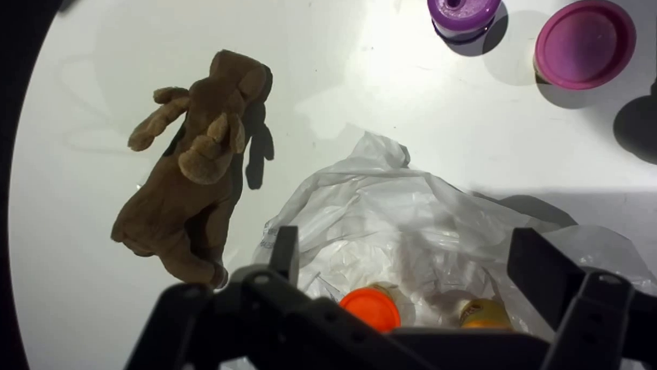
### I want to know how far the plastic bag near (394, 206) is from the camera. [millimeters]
310 mm or so.

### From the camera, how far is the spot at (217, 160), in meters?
Estimated at 0.310 m.

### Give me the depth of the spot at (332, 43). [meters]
Approximately 0.333 m.

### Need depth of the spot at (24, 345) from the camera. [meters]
Depth: 0.541 m.

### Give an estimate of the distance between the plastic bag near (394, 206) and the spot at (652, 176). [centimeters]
About 18.0 cm.

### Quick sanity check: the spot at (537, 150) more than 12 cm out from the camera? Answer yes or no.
yes

